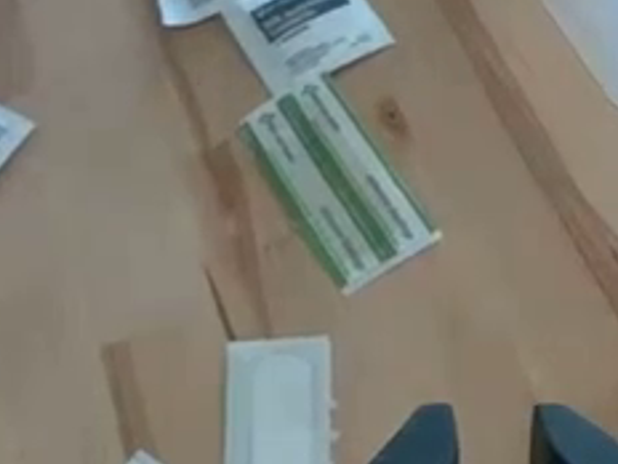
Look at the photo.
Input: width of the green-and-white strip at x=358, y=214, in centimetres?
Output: 3.9 centimetres or so.
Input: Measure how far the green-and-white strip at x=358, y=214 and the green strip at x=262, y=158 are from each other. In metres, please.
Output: Best guess: 0.047 metres.
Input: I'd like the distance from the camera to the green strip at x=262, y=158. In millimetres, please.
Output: Its depth is about 325 millimetres.
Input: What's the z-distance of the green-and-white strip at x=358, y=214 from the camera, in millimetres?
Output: Roughly 308 millimetres from the viewpoint.
